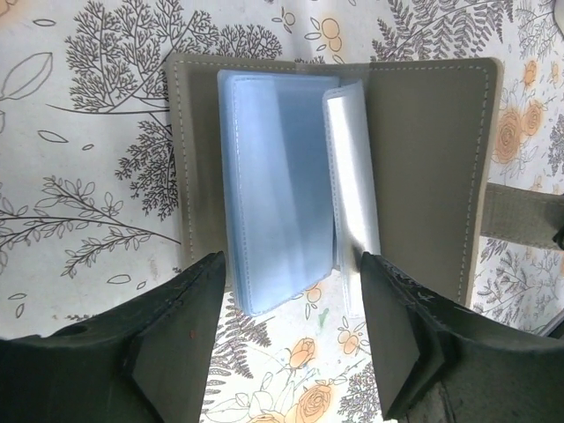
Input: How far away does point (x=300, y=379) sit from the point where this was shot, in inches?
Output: 8.7
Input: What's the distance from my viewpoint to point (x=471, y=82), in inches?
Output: 4.7
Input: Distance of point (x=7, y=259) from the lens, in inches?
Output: 5.3
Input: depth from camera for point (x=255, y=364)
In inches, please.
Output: 7.9
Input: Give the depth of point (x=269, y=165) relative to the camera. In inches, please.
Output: 5.8
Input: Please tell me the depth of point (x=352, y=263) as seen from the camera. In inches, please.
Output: 6.0
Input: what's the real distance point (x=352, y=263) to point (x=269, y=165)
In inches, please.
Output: 2.0
